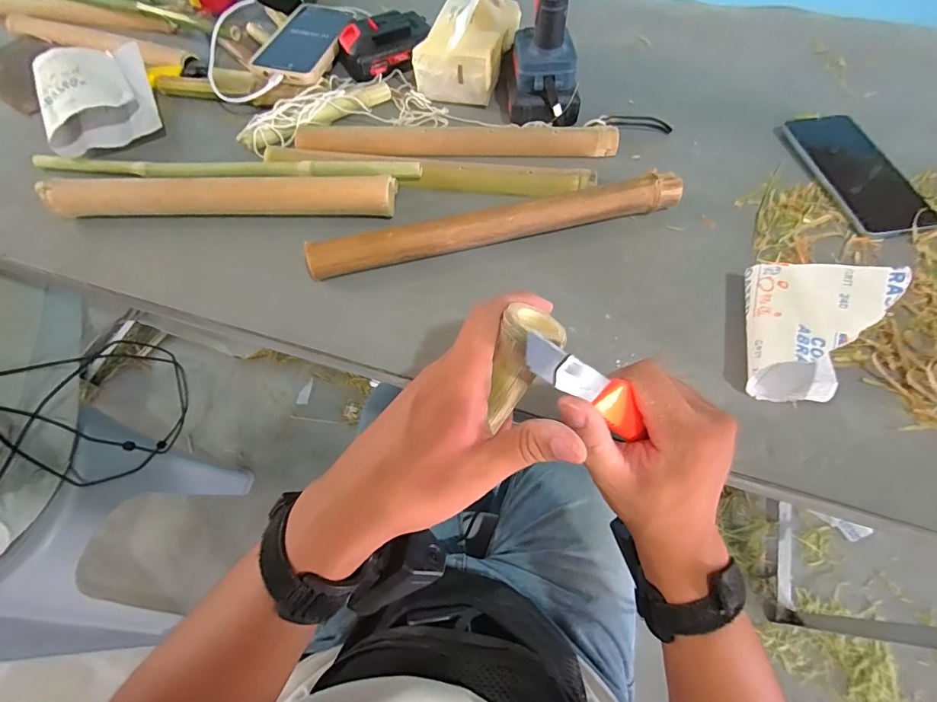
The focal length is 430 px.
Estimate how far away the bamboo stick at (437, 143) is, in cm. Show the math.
Opposite edges: (295, 141), (619, 141)
Actual span ≈ 34.7 cm
Span in the image = 619 - 295 = 324 px
Depth = focal length · actual span / span in the image = 430 · 34.7 / 324 = 46.1 cm
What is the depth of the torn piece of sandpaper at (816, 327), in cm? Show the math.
Opposite edges: (744, 278), (912, 278)
Actual span ≈ 12.3 cm
Span in the image = 912 - 744 = 168 px
Depth = focal length · actual span / span in the image = 430 · 12.3 / 168 = 31.5 cm
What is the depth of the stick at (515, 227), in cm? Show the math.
Opposite edges: (305, 263), (682, 186)
Actual span ≈ 34.7 cm
Span in the image = √((682 - 305)² + (263 - 186)²) = 385 px
Depth = focal length · actual span / span in the image = 430 · 34.7 / 385 = 38.8 cm
